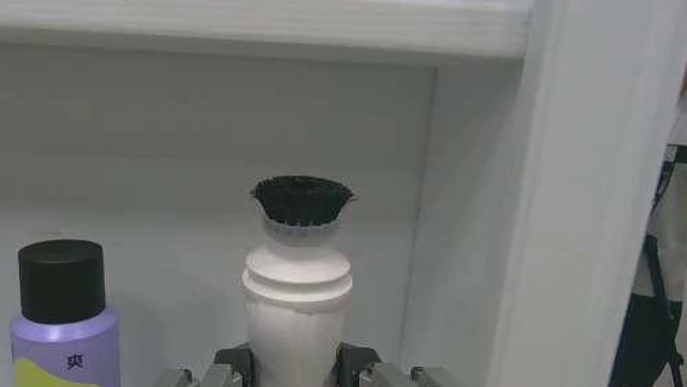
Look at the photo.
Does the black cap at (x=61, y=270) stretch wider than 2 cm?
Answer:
Yes
